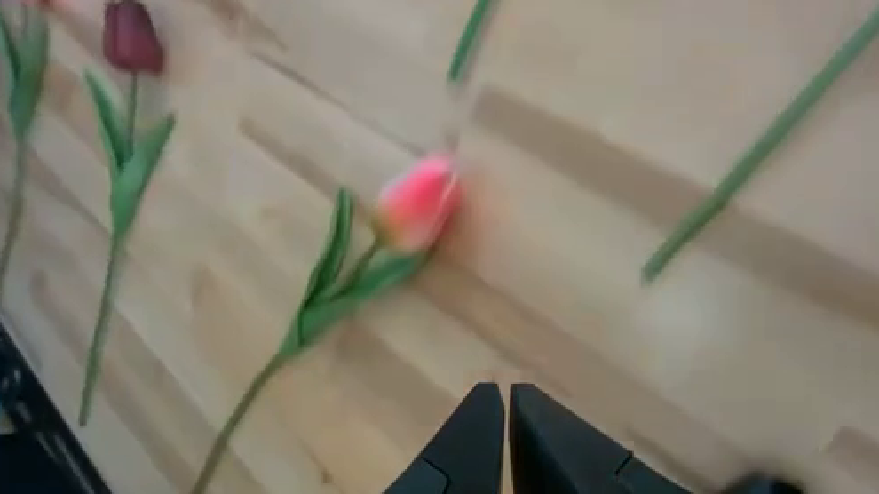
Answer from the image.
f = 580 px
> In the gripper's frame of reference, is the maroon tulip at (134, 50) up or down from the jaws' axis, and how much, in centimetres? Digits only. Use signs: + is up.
8.5
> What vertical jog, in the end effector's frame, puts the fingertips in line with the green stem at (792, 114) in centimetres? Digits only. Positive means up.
5.1
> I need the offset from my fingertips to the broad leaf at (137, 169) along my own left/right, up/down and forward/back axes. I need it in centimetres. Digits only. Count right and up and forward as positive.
[-23.9, 0.9, 31.9]
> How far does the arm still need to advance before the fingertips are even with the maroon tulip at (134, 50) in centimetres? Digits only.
31.2
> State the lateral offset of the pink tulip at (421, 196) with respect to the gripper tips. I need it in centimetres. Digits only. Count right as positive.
-2.7
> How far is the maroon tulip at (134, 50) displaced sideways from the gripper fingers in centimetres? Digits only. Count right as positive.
-22.3
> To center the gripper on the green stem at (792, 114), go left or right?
right
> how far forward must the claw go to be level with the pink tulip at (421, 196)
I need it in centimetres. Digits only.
14.4
